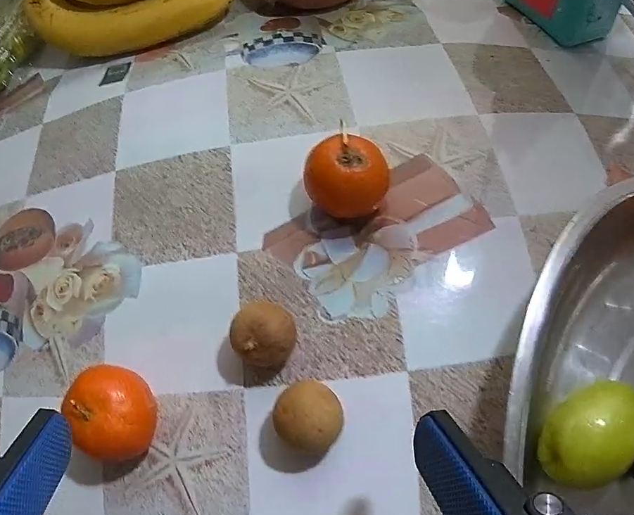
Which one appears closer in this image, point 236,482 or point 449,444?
point 449,444

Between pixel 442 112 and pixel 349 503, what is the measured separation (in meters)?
0.189

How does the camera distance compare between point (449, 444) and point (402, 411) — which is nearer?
point (449, 444)

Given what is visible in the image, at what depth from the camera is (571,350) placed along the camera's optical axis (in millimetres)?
158

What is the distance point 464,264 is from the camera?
17.9 centimetres

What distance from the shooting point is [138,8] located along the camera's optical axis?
237 mm

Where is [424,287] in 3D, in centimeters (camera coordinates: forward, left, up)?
(17.7, -4.5, -1.2)

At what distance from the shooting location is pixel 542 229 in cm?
18.3

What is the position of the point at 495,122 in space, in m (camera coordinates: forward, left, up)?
(0.208, -0.096, 0.071)

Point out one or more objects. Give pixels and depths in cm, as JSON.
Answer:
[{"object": "steel bowl", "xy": [587, 245], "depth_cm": 15.1}]

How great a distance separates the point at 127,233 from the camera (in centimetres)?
20.0

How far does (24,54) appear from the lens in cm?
27.1

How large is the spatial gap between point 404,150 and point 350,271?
69mm

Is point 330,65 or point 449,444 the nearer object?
point 449,444

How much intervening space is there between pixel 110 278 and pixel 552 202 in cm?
21.8

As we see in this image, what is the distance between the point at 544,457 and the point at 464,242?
9.6 centimetres

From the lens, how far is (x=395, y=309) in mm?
174

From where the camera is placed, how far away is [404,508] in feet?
0.464
